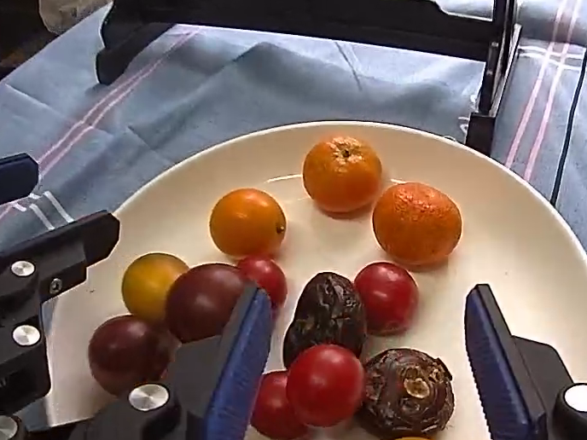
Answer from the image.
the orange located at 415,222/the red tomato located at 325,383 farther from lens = The orange.
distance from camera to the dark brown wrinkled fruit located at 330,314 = 8 inches.
